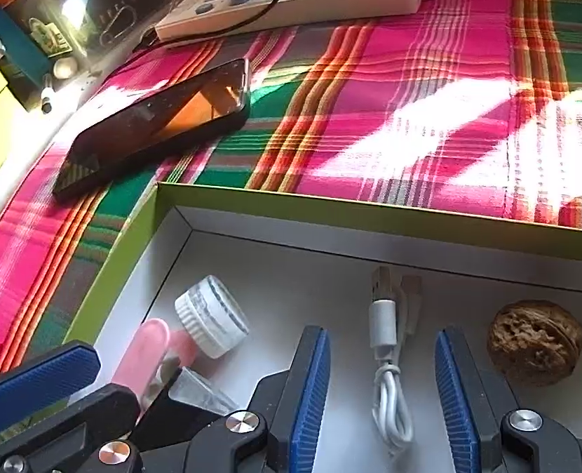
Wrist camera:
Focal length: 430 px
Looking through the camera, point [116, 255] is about 17.5 centimetres away.
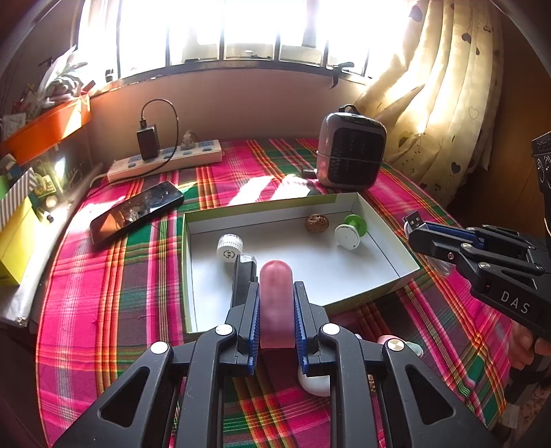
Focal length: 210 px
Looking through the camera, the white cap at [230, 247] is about 21.2 centimetres away.
